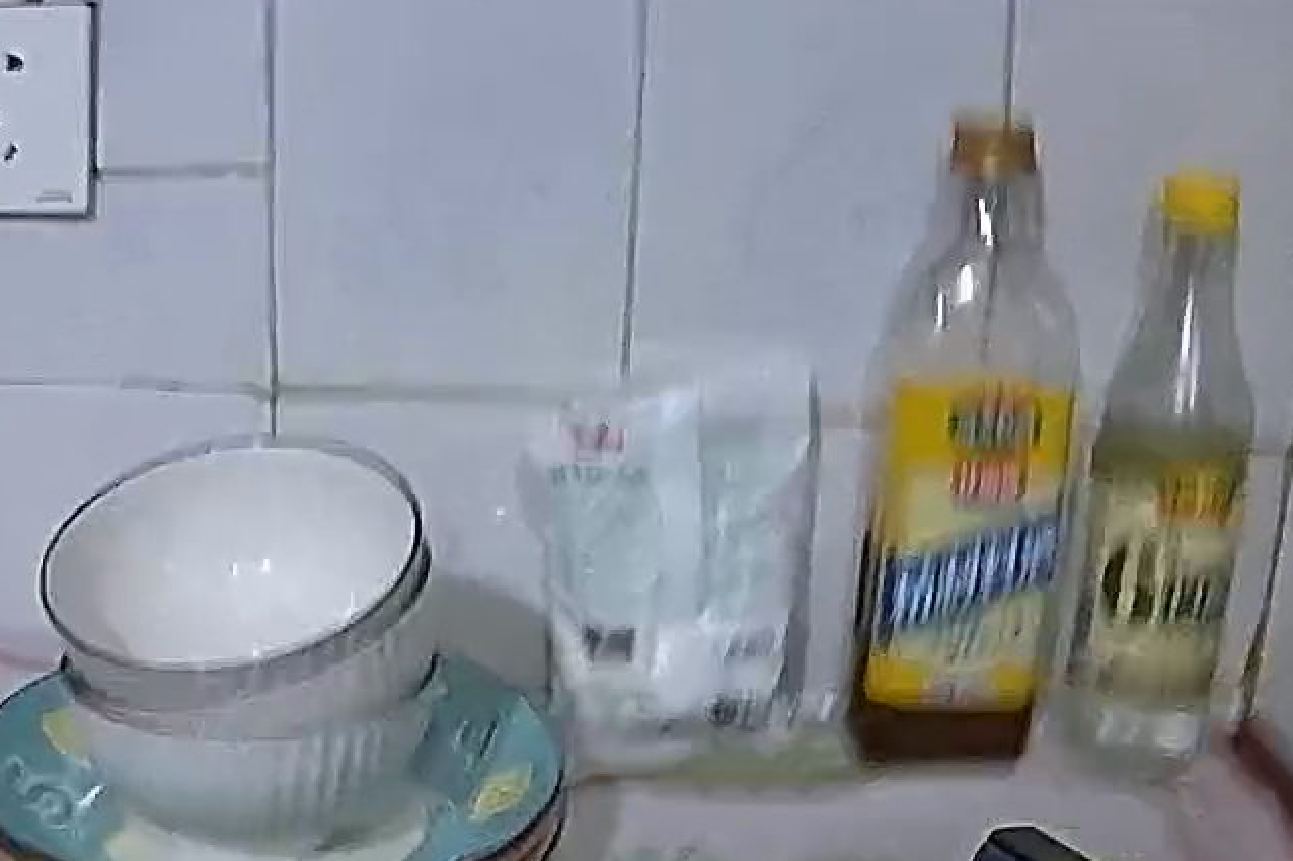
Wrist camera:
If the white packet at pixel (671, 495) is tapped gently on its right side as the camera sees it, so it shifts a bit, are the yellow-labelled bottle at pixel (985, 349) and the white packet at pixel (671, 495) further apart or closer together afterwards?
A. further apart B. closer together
A.
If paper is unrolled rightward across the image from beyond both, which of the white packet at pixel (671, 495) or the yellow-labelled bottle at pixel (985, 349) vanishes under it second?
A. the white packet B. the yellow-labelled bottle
B.
